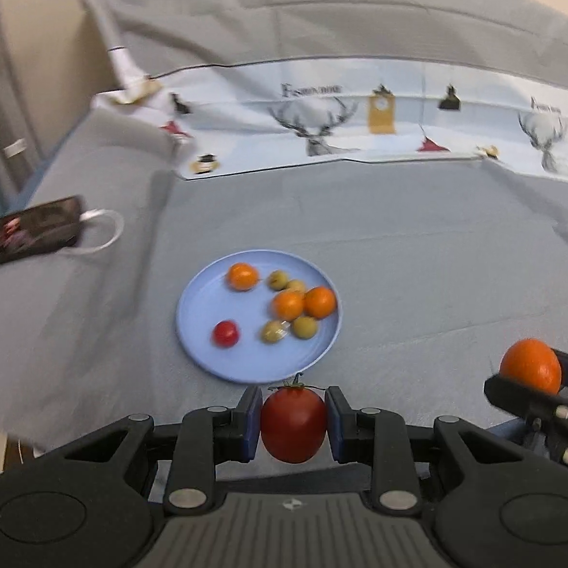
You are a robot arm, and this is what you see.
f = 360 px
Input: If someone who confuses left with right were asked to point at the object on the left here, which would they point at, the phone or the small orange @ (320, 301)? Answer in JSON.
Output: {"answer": "the small orange"}
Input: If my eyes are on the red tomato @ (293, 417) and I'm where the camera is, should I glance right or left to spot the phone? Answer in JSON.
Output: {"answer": "left"}
